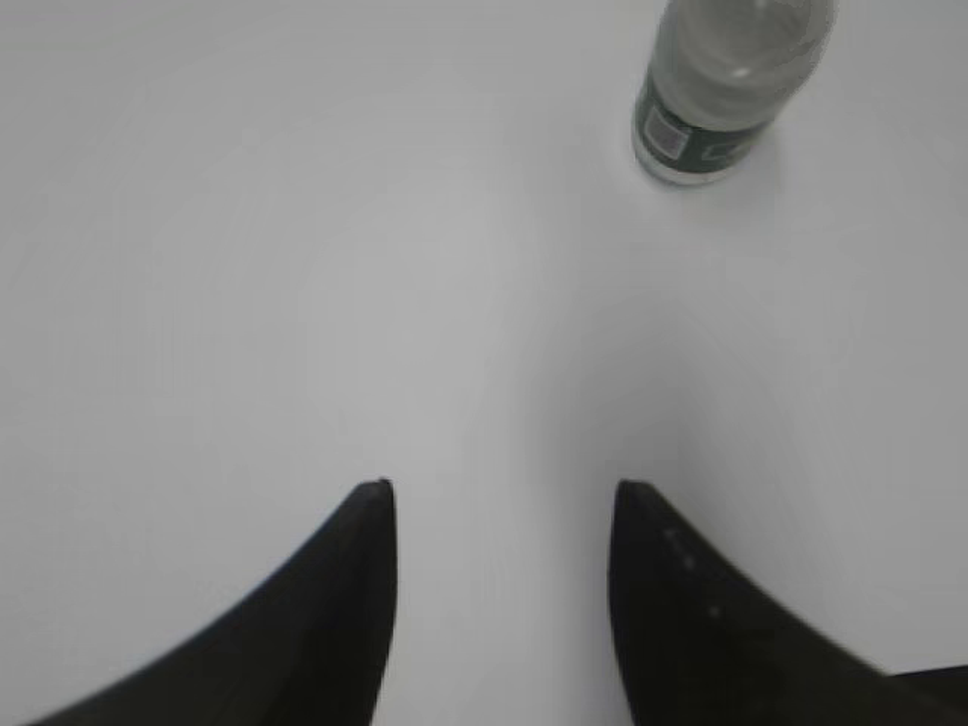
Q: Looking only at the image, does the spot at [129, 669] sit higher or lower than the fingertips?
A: In the image, the spot at [129, 669] appears lower than the fingertips.
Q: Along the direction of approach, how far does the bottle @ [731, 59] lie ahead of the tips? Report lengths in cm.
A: Roughly 17.2 cm ahead of the tips.
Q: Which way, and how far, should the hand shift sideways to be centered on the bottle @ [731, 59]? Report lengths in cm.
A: About 8.0 cm right.
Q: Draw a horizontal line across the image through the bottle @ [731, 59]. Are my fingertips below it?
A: Yes.
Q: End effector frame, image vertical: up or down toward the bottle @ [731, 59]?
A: Up.
